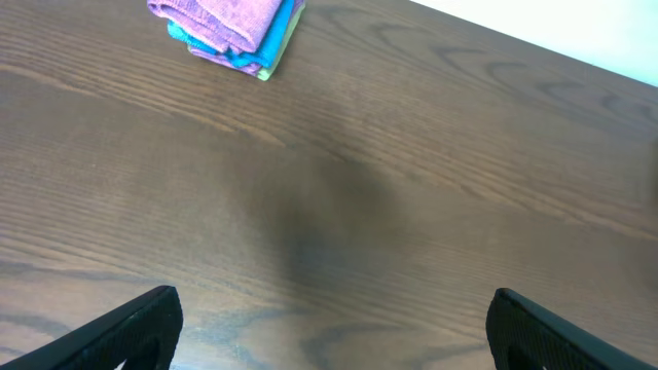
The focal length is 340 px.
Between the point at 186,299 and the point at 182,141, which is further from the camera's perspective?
the point at 182,141

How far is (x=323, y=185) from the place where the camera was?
406 mm

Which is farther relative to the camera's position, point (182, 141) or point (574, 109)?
point (574, 109)

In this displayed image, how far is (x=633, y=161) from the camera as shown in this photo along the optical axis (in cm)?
55.6

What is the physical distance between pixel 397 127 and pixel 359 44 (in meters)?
0.152

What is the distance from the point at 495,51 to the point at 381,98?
10.32 inches

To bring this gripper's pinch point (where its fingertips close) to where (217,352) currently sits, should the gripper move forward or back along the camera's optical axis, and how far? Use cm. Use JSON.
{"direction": "forward", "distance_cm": 21.9}

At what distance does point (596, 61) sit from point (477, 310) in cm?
59.2

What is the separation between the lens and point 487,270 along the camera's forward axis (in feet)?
1.355

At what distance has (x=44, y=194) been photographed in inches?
13.04

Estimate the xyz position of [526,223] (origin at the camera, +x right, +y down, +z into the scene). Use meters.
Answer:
(0.267, 0.052, 0.455)

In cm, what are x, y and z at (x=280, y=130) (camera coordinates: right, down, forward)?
(-6.6, -7.0, 42.2)

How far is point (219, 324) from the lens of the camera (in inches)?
12.72

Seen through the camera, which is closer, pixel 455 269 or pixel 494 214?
pixel 455 269

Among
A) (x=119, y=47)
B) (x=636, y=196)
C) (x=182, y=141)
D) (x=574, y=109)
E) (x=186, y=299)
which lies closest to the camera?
(x=186, y=299)

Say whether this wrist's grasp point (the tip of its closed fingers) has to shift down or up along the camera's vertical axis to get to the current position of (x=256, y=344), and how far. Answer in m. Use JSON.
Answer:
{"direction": "down", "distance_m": 0.122}

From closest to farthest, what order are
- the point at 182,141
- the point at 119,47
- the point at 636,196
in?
the point at 182,141, the point at 119,47, the point at 636,196

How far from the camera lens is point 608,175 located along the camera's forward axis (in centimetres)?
53.0

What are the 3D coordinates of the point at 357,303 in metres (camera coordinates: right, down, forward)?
(0.027, 0.128, 0.361)

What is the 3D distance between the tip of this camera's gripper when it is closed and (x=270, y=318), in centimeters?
26.8

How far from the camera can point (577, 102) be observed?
0.584 metres

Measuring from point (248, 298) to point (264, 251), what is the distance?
0.051m

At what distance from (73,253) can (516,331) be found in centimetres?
37.8

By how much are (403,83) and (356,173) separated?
17.7cm

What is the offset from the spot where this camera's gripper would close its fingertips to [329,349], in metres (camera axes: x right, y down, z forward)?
(-0.002, 0.133, 0.242)

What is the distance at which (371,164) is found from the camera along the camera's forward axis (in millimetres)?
434

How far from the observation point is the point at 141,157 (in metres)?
0.368
